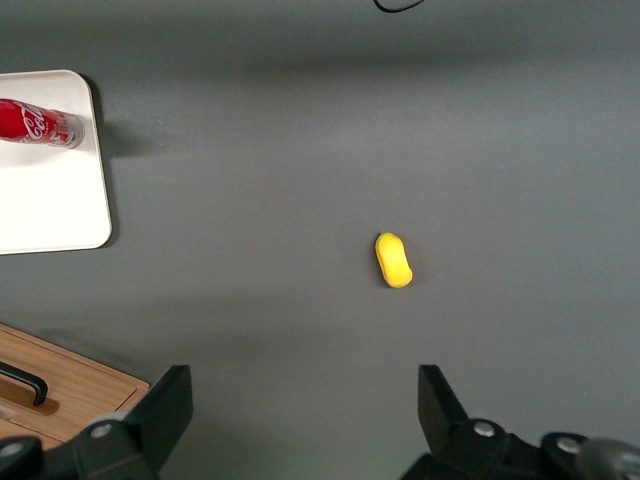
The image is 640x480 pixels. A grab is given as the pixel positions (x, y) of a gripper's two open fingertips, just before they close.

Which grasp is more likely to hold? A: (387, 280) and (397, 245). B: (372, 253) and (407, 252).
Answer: B

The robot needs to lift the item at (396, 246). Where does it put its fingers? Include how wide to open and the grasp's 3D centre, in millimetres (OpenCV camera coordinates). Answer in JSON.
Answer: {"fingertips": [[372, 265], [409, 253]], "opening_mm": 59, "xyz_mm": [102, 29, 594]}

